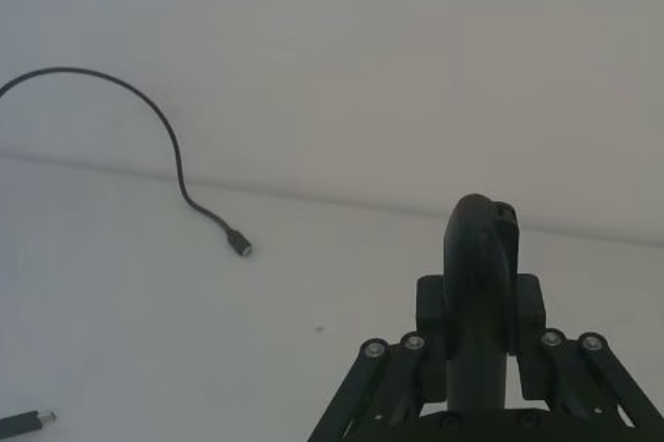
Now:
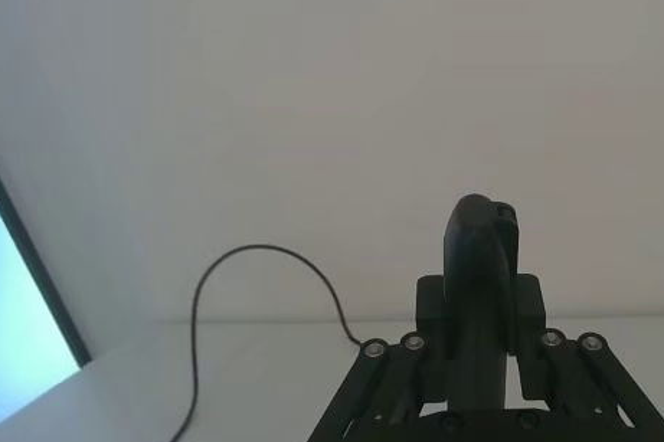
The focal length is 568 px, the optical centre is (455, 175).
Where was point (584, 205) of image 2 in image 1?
[476, 102]
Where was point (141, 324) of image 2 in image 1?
out of view
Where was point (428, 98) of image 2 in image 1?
out of view
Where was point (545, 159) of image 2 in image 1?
[449, 43]
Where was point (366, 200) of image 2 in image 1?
[238, 46]
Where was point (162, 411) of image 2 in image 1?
out of view
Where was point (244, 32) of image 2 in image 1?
out of view
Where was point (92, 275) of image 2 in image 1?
out of view
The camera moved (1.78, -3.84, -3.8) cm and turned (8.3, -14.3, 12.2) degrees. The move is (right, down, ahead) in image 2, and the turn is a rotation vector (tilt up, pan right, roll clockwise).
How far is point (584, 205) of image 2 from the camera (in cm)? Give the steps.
Match in image 1: (476, 102)
Lens distortion: small
Without the rotation = (476, 102) rotated by (-8.3, 14.3, -12.2) degrees = (613, 165)
Shift in y = 165 - 205 = -40 px
Pixels from centre = 165 - 175 = -10 px
Depth = (focal length × move down - pixels from centre × move ahead) / shift = (568 × (-3.84) - (-10) × (-3.8)) / (-40) = (-2181.12 - 38) / (-40) = -2219.12 / (-40) = 55.5 cm
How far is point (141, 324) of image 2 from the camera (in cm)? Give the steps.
Match in image 1: out of view, so can't triangulate
Estimated depth ≈ 85.6 cm
